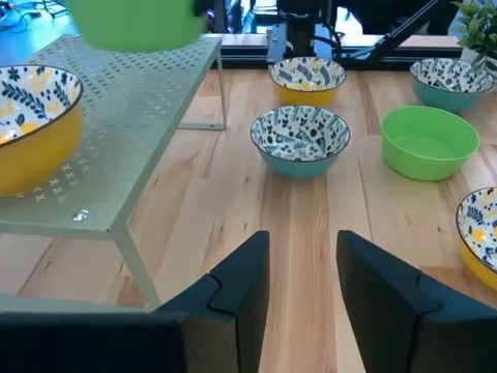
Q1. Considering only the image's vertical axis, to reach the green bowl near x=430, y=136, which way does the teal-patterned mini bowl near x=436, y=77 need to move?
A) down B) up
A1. A

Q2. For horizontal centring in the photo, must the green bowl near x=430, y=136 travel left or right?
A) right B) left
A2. B

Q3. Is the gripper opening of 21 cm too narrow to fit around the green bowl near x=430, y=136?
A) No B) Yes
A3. A

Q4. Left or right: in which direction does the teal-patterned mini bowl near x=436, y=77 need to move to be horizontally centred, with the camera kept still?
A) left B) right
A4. A

